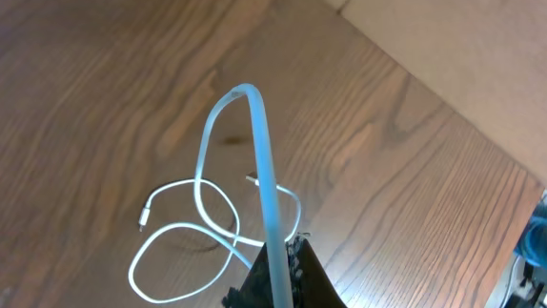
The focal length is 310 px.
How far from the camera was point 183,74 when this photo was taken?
0.357 meters

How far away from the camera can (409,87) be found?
40.7cm

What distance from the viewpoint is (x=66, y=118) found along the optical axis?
1.088ft

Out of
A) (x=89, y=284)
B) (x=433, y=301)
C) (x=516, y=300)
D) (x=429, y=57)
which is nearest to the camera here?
(x=89, y=284)

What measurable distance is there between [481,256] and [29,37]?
1.991ft

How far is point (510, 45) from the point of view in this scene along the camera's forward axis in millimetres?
291

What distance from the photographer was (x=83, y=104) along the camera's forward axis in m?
0.336

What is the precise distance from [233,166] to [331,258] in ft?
0.530

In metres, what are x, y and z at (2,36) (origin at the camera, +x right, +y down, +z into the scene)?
(-0.281, -0.122, 0.327)

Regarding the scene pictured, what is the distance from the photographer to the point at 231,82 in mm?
366

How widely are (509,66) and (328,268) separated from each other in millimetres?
295

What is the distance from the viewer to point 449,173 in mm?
408

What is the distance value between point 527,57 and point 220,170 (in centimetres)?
33.2

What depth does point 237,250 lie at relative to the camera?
1.154ft

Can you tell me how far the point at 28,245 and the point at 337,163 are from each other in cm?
34.5

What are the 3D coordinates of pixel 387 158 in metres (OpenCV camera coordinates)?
(0.146, 0.006, 0.393)

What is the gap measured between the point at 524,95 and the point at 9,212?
556mm

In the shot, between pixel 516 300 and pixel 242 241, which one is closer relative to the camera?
pixel 242 241

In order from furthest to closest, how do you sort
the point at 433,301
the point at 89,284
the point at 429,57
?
1. the point at 433,301
2. the point at 429,57
3. the point at 89,284

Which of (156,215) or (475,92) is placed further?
(475,92)

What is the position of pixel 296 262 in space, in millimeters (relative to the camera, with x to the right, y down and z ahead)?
(6, 29, 81)

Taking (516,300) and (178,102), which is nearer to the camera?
(178,102)

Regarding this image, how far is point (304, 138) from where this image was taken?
1.233ft
